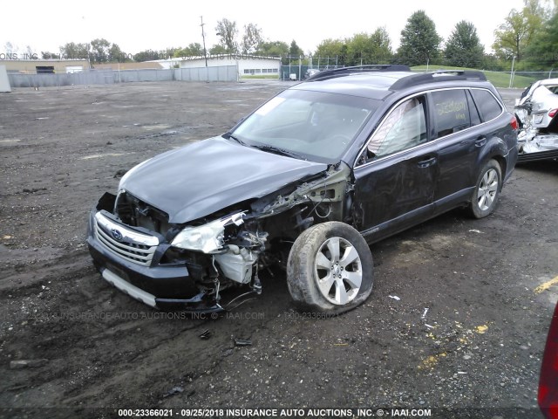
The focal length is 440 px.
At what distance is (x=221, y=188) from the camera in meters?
3.44

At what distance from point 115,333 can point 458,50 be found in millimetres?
62816

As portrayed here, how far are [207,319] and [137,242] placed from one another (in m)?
0.85

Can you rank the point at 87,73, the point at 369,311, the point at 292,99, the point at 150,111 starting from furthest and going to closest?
1. the point at 87,73
2. the point at 150,111
3. the point at 292,99
4. the point at 369,311

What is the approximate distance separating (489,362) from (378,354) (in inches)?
30.1

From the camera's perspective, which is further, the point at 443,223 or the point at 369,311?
the point at 443,223

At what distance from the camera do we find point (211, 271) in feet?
10.6

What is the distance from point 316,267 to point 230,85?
3639 cm

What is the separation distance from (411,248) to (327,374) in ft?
7.97

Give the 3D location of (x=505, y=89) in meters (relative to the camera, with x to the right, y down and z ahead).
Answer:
(16.34, -8.66, 31.78)

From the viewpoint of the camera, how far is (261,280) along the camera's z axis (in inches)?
164

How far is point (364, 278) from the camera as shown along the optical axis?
376 cm

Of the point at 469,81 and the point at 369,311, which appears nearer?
the point at 369,311

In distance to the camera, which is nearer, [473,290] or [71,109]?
[473,290]

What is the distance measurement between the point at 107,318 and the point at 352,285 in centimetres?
201

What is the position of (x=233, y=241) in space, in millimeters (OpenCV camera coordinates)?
(-340, 237, 3273)

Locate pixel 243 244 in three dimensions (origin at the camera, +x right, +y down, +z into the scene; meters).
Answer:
(-0.26, 0.26, 3.28)

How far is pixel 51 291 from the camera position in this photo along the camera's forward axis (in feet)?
12.8

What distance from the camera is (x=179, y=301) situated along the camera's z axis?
3.19 metres

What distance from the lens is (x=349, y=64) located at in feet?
176

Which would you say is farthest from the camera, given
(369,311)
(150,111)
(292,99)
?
(150,111)

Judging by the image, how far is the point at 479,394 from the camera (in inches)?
109

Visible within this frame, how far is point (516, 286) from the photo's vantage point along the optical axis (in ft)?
13.6
